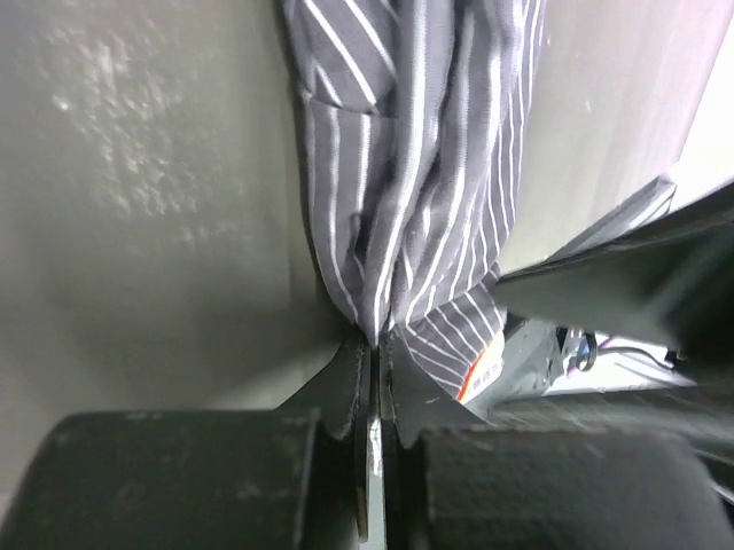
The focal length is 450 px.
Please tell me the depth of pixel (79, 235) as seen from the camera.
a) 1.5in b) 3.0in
b
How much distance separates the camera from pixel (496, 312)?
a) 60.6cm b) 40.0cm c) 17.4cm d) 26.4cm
c
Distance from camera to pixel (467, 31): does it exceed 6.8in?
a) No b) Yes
a
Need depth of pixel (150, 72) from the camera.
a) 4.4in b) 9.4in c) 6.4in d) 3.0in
d
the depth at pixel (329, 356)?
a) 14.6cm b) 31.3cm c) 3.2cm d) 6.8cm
a
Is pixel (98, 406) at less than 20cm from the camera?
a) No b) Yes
b
